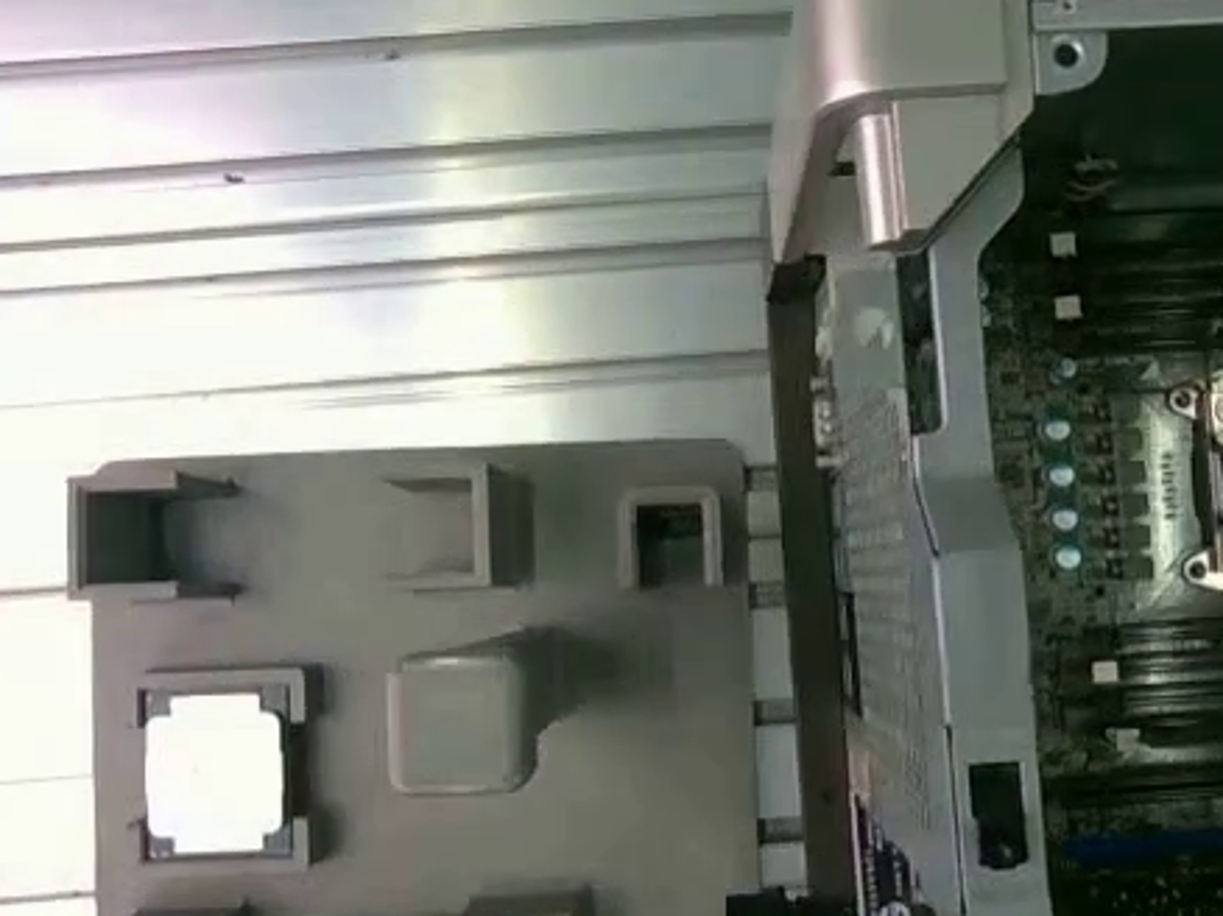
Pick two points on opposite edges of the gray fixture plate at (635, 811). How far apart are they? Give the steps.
Real size ≈ 21.6 cm
Edges: (96, 776), (752, 754)
Apparent size = sqrt((752 - 96)^2 + (776 - 754)^2) = 656 px
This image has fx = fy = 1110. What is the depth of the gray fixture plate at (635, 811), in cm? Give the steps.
Depth = focal length * real size / apparent size = 1110 * 21.6 / 656 = 36.5 cm
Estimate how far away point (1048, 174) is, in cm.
32.7
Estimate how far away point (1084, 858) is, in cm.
35.0
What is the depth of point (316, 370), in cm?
37.5
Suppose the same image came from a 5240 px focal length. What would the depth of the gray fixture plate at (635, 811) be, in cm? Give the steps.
Depth = focal length * real size / apparent size = 5240 * 21.6 / 656 = 172.5 cm
